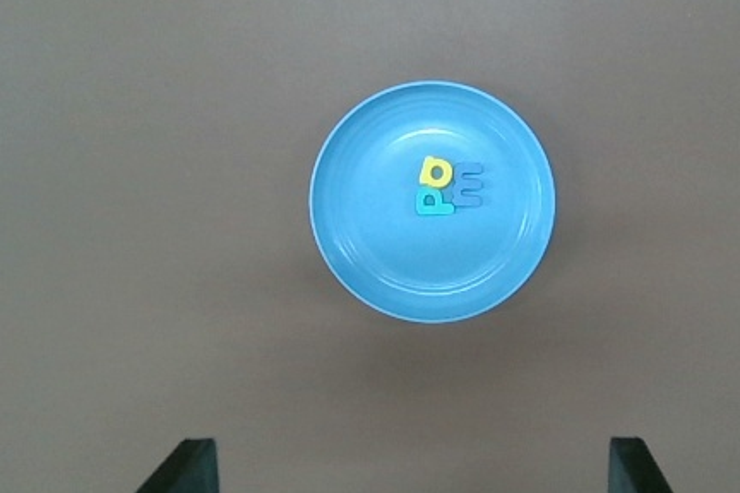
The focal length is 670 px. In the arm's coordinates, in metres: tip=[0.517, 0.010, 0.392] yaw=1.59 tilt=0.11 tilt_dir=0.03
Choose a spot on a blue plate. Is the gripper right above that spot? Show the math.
Blue plate: at (430, 204)
Going straight down, the gripper lands at: (444, 187)
Offset right in the picture ≈ -0.011 m
Offset up in the picture ≈ -0.014 m
Picture right, in the arm's axes = (cos(yaw), sin(yaw)) = (cos(1.59), sin(1.59)) = (-0.019, 1.000)
Picture up, in the arm's axes = (-sin(yaw), cos(yaw)) = (-1.000, -0.019)
Move = offset right × picture right + offset up × picture up = -0.011 × (-0.019, 1.000) + (-0.014) × (-1.000, -0.019) = (0.014, -0.011) m
Target = tip + move = (0.517, 0.010) + (0.014, -0.011) = (0.531, -0.001) m
Length of the move = √(0.014² + (-0.011)²) = 0.018 m
Lined up (within 0.02 m)? 0.018 < 0.02, so yes
